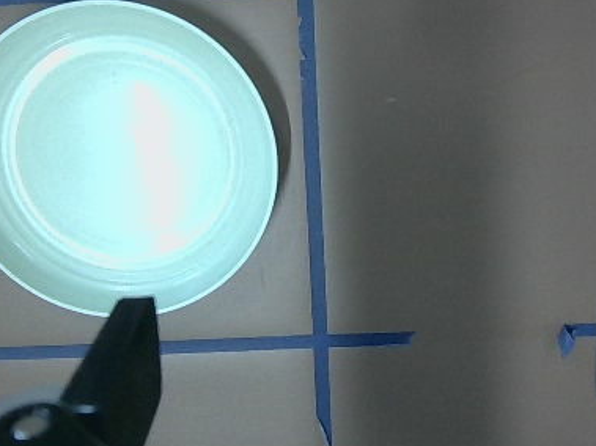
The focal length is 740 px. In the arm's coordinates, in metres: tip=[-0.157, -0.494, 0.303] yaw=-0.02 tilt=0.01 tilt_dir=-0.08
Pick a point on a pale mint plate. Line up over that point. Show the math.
Pale mint plate: at (114, 146)
Spot straight below the gripper: (348, 101)
Gap right in the picture ≈ -0.146 m
Gap up in the picture ≈ -0.025 m
Picture right, in the arm's axes = (cos(yaw), sin(yaw)) = (cos(-0.02), sin(-0.02)) = (1.000, -0.020)
Picture up, in the arm's axes = (-sin(yaw), cos(yaw)) = (0.020, 1.000)
Move = gap right × picture right + gap up × picture up = -0.146 × (1.000, -0.020) + (-0.025) × (0.020, 1.000) = (-0.146, -0.022) m
Goal = tip + move = (-0.157, -0.494) + (-0.146, -0.022) = (-0.303, -0.516) m
Distance to move = √((-0.146)² + (-0.022)²) = 0.148 m
Lined up already (within 0.02 m)? 0.148 ≥ 0.02, so no
